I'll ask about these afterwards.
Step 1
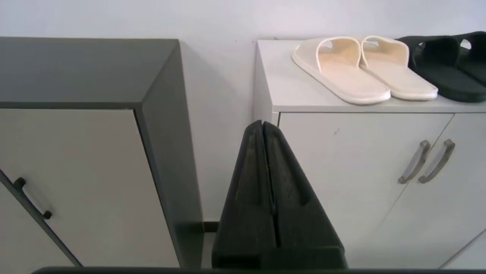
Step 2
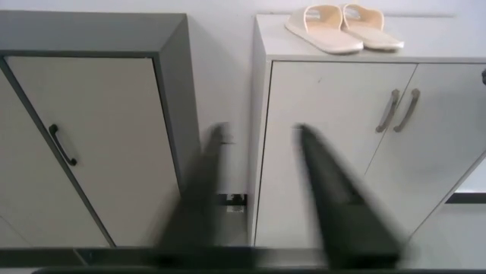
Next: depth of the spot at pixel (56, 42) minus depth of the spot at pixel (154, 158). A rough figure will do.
roughly -112 millimeters
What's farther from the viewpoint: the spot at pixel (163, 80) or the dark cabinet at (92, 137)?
the dark cabinet at (92, 137)
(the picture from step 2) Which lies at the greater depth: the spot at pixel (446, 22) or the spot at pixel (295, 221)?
the spot at pixel (295, 221)
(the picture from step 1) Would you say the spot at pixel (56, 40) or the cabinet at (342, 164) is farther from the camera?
the spot at pixel (56, 40)
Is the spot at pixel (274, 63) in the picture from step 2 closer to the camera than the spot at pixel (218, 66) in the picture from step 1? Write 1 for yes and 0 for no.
1
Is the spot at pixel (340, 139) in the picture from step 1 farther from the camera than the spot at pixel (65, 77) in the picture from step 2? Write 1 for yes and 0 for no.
0
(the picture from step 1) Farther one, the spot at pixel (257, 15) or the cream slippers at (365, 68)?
the spot at pixel (257, 15)
